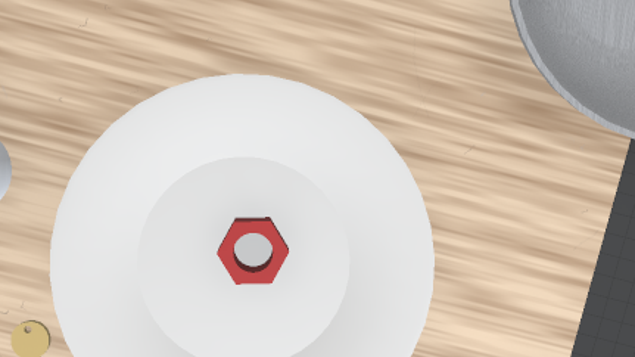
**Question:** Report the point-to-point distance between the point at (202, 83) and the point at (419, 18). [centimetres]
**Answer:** 12.0 cm

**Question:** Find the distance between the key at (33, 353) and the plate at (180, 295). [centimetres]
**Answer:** 8.5 cm

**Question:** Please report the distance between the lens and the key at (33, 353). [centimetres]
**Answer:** 39.3 cm

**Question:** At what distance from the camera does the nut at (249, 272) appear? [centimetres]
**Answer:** 38.1 cm

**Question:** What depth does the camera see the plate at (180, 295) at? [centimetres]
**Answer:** 39.6 cm

